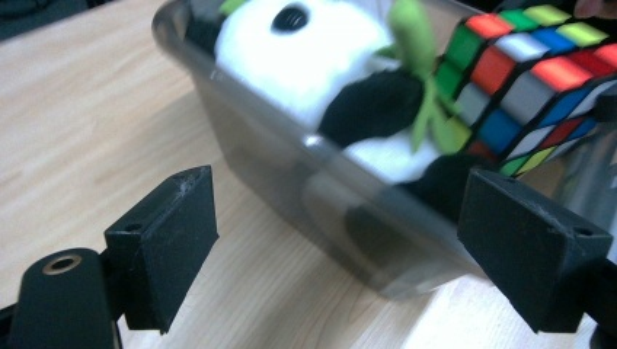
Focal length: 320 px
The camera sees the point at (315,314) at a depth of 21 cm.
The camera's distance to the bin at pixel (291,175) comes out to 19 cm.
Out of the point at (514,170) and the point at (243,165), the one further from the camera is the point at (243,165).
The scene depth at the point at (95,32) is 38 cm.
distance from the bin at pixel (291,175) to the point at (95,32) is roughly 36 cm
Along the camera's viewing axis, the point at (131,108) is 31 cm out.
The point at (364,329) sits 21 cm from the camera.
